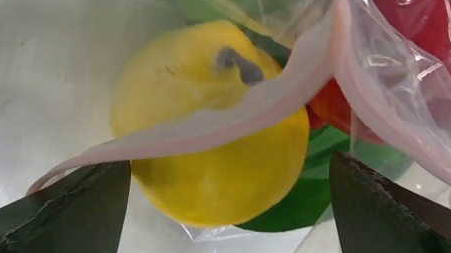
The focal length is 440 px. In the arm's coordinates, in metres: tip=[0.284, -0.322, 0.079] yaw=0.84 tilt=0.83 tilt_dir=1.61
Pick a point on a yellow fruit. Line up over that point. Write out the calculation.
Yellow fruit: at (225, 182)
Where the gripper would land: (221, 163)
Gap right in the image ≈ -0.010 m
Gap up in the image ≈ 0.003 m
Image right, in the arm's axes = (cos(yaw), sin(yaw)) = (cos(0.84), sin(0.84)) = (0.667, 0.745)
Image up, in the arm's axes = (-sin(yaw), cos(yaw)) = (-0.745, 0.667)
Move = gap right × image right + gap up × image up = -0.010 × (0.667, 0.745) + 0.003 × (-0.745, 0.667) = (-0.009, -0.005) m
Target = tip + move = (0.284, -0.322) + (-0.009, -0.005) = (0.275, -0.327) m
Length of the move = √((-0.009)² + (-0.005)²) = 0.010 m
Lined up before the move (within 0.02 m)? 0.010 < 0.02, so yes
